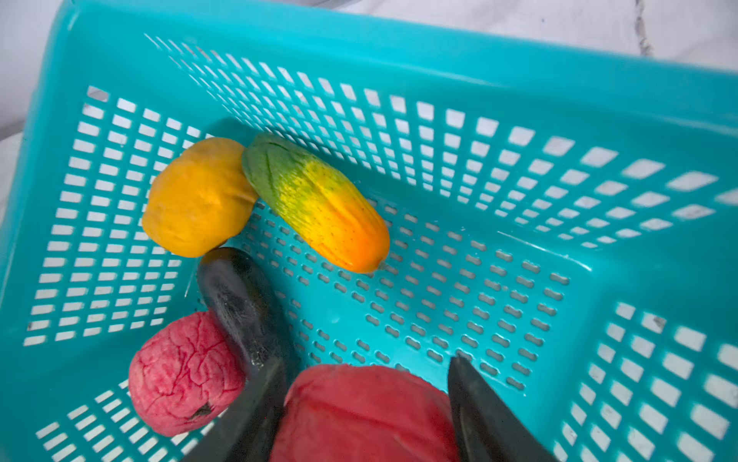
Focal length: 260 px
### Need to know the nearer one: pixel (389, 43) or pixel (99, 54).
Pixel (389, 43).

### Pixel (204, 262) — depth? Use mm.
188 mm.

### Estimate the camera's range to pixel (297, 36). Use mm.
93 mm.

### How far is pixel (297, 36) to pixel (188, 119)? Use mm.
148 mm.

